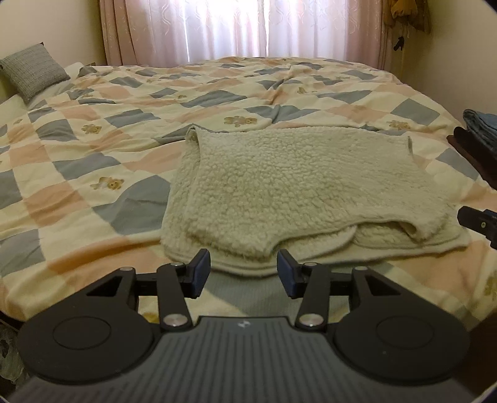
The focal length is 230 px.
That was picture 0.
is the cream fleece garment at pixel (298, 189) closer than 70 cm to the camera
yep
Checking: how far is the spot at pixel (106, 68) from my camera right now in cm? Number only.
110.3
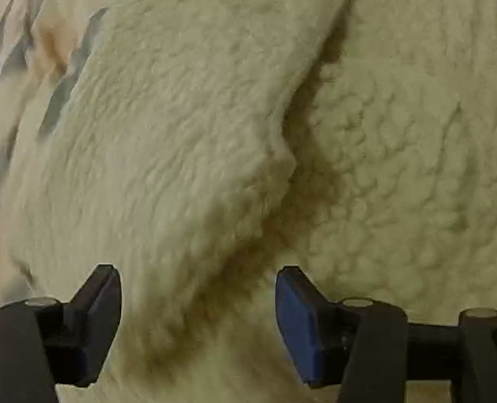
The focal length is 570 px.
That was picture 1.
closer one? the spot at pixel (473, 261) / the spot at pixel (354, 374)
spot at pixel (354, 374)
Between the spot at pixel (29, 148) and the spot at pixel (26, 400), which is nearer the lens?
spot at pixel (26, 400)
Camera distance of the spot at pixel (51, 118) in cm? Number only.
49.4
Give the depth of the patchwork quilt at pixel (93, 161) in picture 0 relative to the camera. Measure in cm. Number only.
46.0
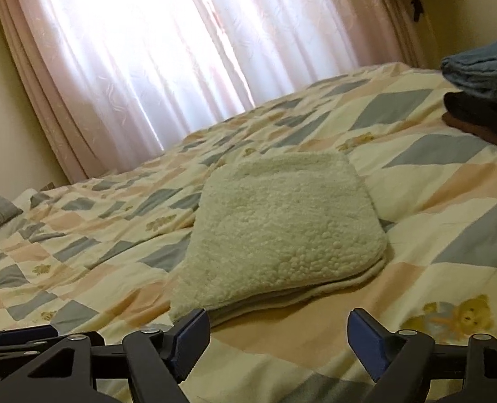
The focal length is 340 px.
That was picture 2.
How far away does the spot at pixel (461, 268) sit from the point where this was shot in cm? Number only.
25.2
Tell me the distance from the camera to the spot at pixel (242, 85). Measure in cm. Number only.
208.9
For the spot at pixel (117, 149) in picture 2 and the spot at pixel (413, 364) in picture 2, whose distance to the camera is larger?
spot at pixel (117, 149) in picture 2
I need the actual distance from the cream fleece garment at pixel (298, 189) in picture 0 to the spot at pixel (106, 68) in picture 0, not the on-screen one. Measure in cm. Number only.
147.2
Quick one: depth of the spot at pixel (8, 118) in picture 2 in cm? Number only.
193.8
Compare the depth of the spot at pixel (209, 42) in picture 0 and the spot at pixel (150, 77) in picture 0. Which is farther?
spot at pixel (209, 42) in picture 0
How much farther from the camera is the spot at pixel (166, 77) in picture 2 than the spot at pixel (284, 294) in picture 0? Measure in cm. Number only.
186.8
